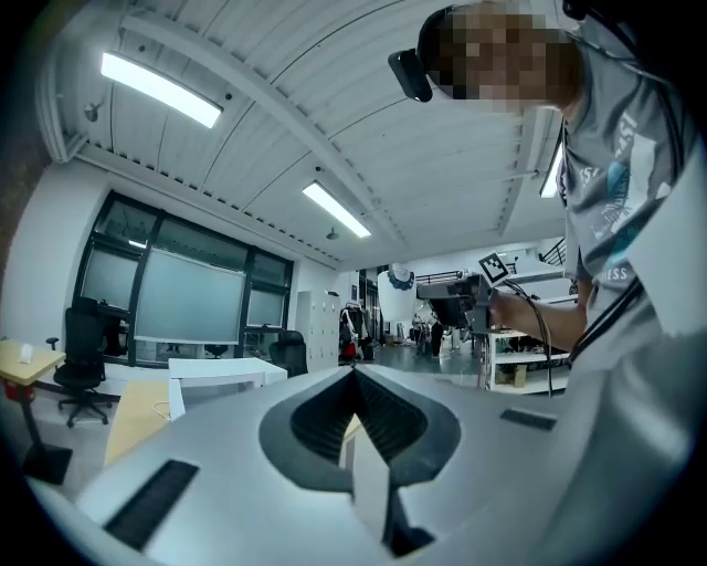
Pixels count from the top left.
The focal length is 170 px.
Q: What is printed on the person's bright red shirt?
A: The person's shirt is grey, not bright red, and it has white and blue graphics with lettering.
Q: Please tell me the depth of the spot at pixel (396, 302) as seen from the camera. Answer in a sentence.
A: The distance from the camera to the spot at pixel (396, 302) is 0.31 metres.
Q: Distance, the point at (360, 135) to the spot at pixel (396, 302)? Answer in a sentence.
A: The segment joining the point at (360, 135) and the spot at pixel (396, 302) has a length of 1.82 metres.
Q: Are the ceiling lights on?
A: Yes, they're lit.
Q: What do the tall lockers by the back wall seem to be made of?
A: Painted metal
Q: What's the camera depth reading for the point at (464, 318)? Answer in a sentence.
A: The depth of the point at (464, 318) is 0.30 metres.
